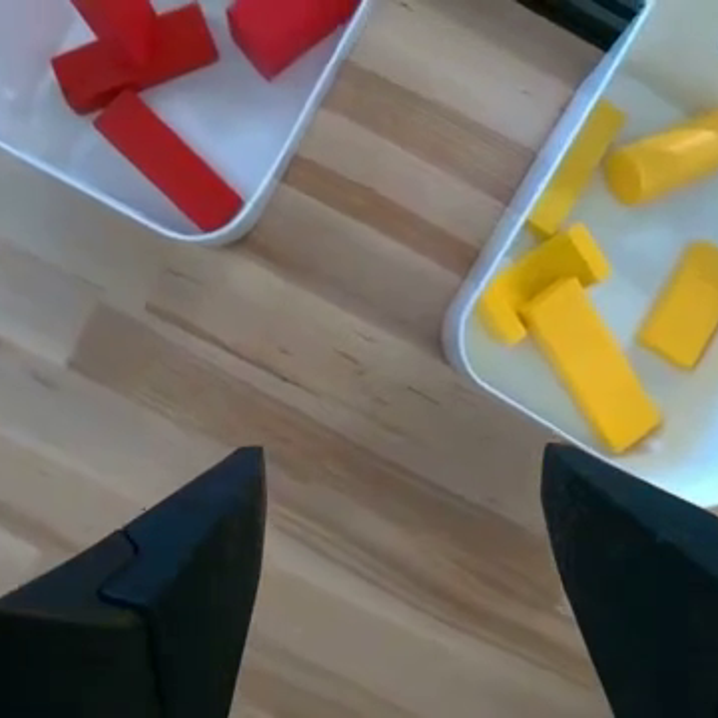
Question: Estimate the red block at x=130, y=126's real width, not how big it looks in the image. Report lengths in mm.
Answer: 24 millimeters

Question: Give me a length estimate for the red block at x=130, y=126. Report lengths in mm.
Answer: 78 millimeters

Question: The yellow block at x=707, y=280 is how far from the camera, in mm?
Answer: 343 millimeters

